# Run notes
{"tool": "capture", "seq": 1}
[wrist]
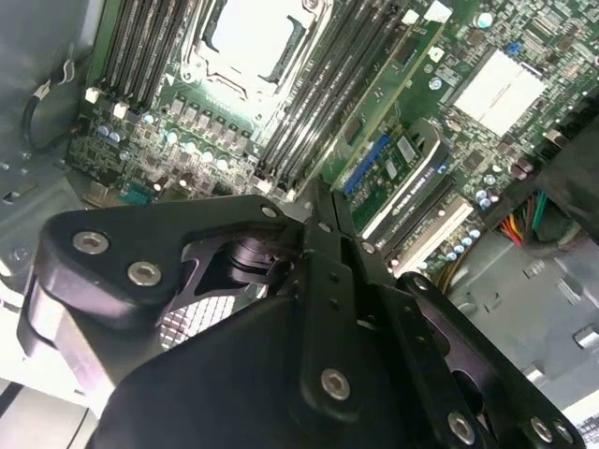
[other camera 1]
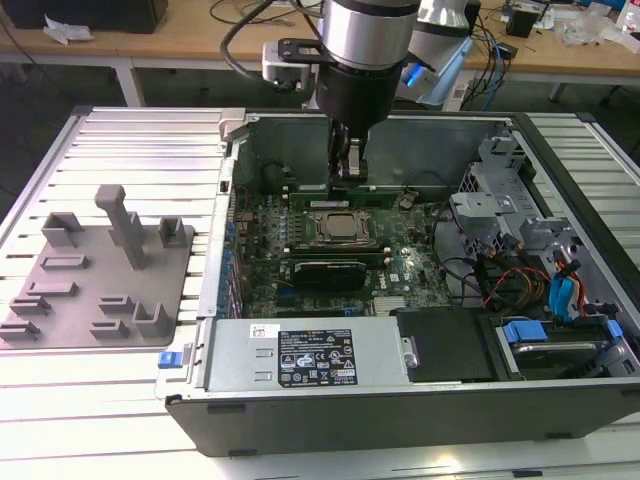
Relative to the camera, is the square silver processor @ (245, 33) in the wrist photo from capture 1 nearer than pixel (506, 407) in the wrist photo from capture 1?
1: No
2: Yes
1
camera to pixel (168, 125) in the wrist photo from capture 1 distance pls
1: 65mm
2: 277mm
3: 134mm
2
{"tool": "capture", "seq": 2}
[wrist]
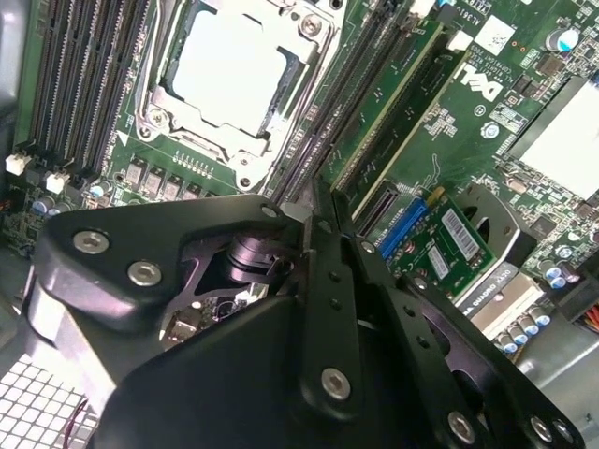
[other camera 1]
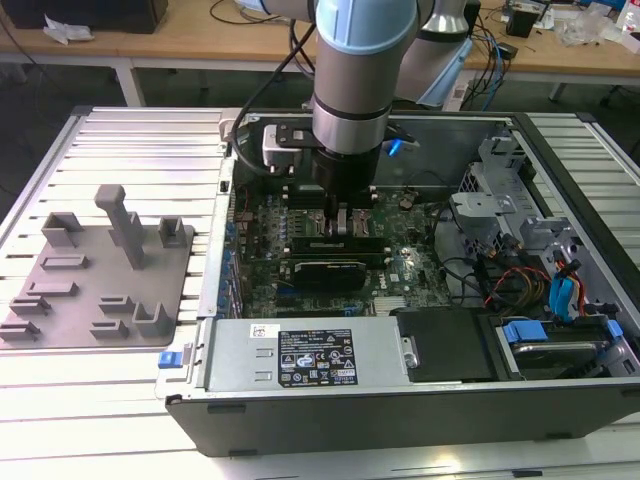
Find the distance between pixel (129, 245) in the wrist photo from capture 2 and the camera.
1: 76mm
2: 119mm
1
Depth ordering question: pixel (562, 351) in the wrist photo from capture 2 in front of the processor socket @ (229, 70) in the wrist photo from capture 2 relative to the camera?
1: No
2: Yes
1
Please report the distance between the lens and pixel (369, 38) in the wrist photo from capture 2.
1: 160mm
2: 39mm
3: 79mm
1
